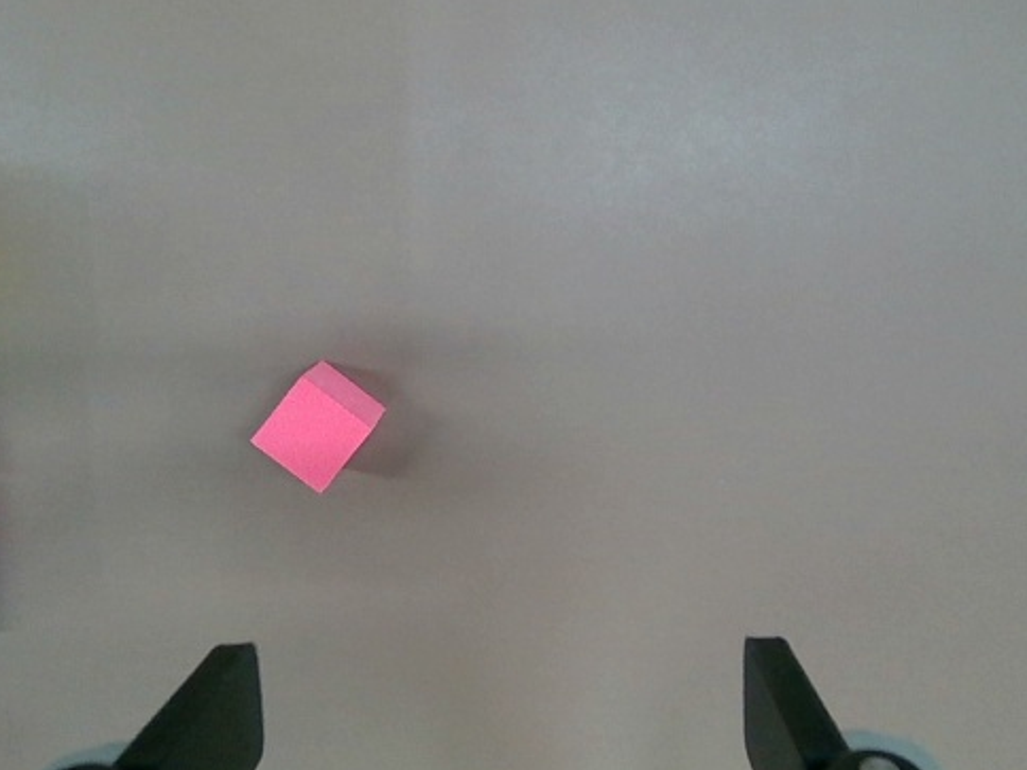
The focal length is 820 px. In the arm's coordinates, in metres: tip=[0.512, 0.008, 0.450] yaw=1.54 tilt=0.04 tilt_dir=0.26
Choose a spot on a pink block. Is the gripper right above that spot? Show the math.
Pink block: at (323, 421)
Where the gripper would land: (529, 342)
Error right in the image ≈ -0.139 m
Error up in the image ≈ -0.044 m
Image right, in the arm's axes = (cos(yaw), sin(yaw)) = (cos(1.54), sin(1.54)) = (0.031, 1.000)
Image up, in the arm's axes = (-sin(yaw), cos(yaw)) = (-1.000, 0.031)
Move = error right × image right + error up × image up = -0.139 × (0.031, 1.000) + (-0.044) × (-1.000, 0.031) = (0.040, -0.140) m
Goal = tip + move = (0.512, 0.008) + (0.040, -0.140) = (0.552, -0.132) m
Distance to move = √(0.040² + (-0.140)²) = 0.146 m
Lined up (within 0.02 m)? 0.146 ≥ 0.02, so no
